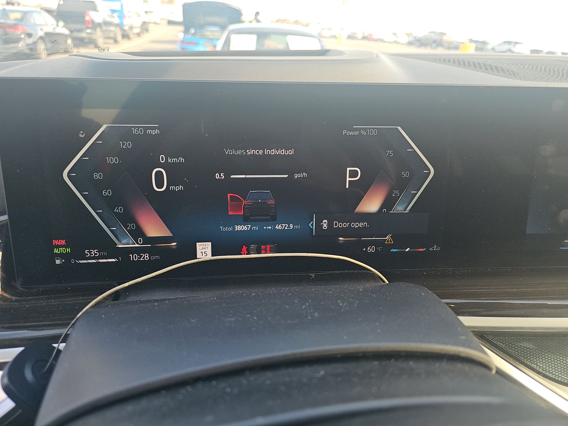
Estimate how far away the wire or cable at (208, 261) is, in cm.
18.0
